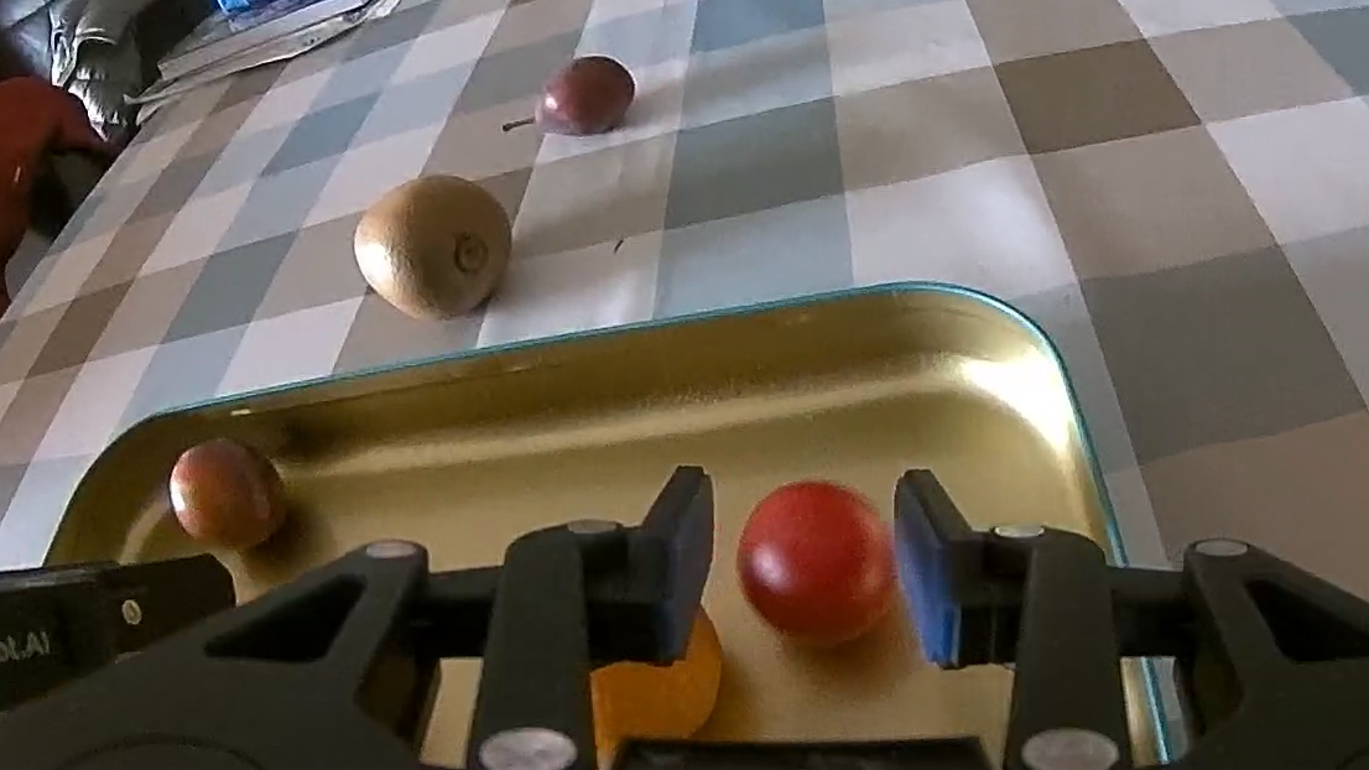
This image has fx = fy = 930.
If this photo were flipped left to right, would the red plum seen at x=224, y=494 appear to the right or left of the dark plum seen at x=584, y=97?

right

Is less or more of the kiwi found on the photo's left half than on its right half?

more

Claim one: the red plum seen at x=224, y=494 sits left of the dark plum seen at x=584, y=97. Claim two: the red plum seen at x=224, y=494 sits right of the dark plum seen at x=584, y=97. Which claim is true, the second claim or the first claim?

the first claim

